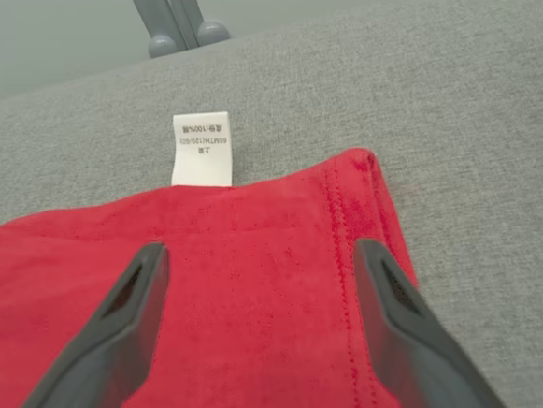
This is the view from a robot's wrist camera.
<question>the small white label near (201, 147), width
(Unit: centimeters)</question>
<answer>Approximately 2.5 cm.</answer>
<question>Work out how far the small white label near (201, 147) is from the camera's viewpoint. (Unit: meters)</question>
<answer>Approximately 0.196 m.</answer>
